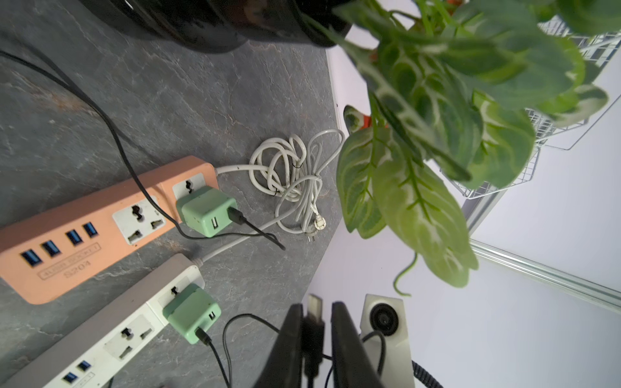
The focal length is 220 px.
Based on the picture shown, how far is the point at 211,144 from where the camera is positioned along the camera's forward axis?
0.270 m

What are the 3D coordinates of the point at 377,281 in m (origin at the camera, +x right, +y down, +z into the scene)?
(0.220, 0.287, 0.743)

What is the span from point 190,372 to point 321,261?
51.5 centimetres

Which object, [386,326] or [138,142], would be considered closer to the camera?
[386,326]

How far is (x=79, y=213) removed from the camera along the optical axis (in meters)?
0.165

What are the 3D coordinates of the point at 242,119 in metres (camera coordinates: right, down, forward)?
(-0.097, -0.093, 0.299)

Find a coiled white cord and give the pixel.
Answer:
(292, 174)

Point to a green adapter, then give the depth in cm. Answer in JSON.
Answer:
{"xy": [191, 312], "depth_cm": 23.6}

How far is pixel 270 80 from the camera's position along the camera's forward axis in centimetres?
32.4

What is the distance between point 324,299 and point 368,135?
2.382 feet

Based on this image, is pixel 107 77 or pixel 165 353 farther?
pixel 165 353

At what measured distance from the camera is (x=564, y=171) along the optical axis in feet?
1.418

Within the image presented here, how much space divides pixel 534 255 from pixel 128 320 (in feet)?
3.053

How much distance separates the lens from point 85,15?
156 millimetres

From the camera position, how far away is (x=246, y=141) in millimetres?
317

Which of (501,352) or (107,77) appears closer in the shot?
(107,77)

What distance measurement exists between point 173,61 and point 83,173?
121mm

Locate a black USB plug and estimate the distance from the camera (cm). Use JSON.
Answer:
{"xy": [313, 325], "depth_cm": 7.7}

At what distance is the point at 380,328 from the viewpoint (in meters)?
0.160

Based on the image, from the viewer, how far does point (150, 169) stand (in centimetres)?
21.9
